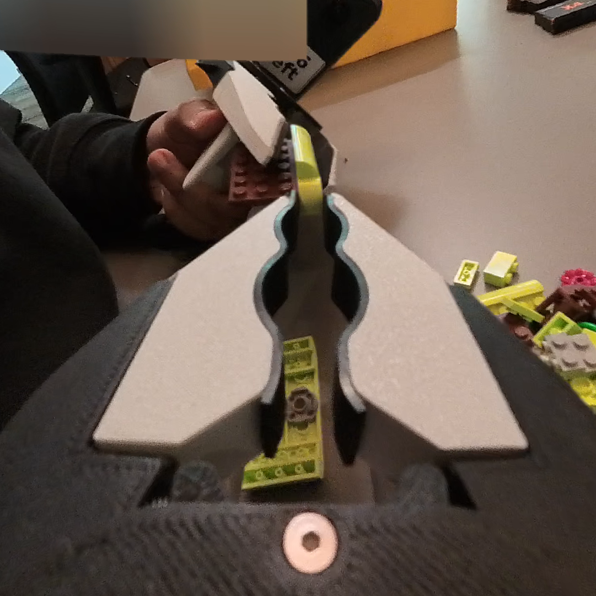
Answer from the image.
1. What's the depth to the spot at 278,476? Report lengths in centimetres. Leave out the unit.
18.2
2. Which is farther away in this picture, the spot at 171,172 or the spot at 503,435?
spot at 171,172
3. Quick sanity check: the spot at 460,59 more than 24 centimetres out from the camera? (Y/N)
Y
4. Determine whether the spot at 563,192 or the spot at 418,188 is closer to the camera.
spot at 563,192
